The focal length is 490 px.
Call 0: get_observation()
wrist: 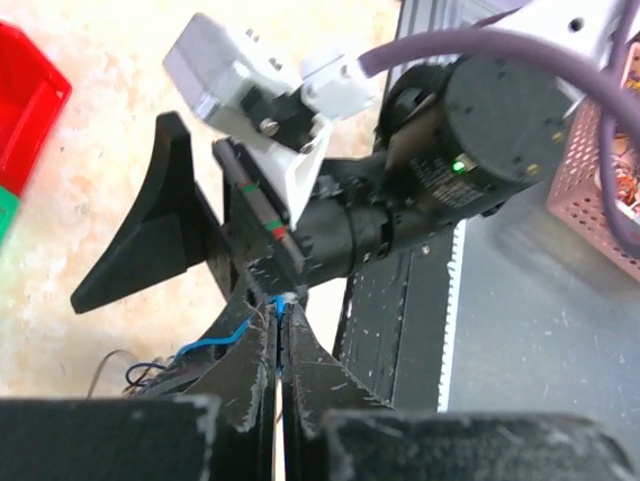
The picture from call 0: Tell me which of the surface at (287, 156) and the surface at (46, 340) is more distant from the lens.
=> the surface at (46, 340)
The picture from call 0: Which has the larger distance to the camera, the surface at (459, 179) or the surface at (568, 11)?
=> the surface at (568, 11)
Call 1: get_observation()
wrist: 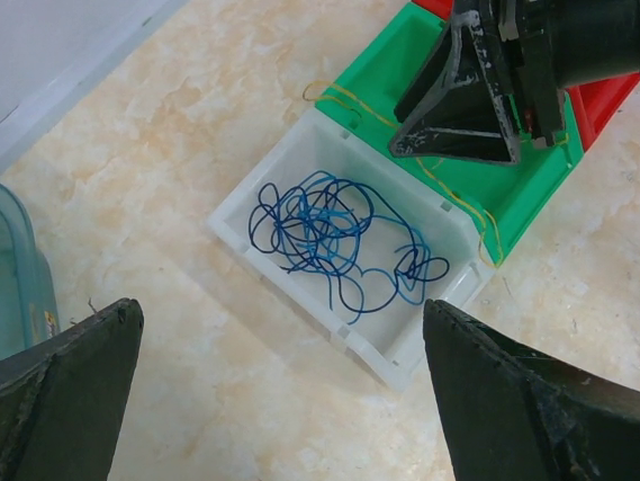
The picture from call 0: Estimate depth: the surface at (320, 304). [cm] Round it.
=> 49 centimeters
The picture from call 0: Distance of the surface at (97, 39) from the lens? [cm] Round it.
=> 48 centimeters
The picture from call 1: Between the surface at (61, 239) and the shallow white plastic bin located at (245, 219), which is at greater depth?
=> the surface at (61, 239)
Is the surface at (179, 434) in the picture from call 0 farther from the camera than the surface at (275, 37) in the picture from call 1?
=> no
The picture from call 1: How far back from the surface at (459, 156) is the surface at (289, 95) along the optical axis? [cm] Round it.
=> 16 centimeters
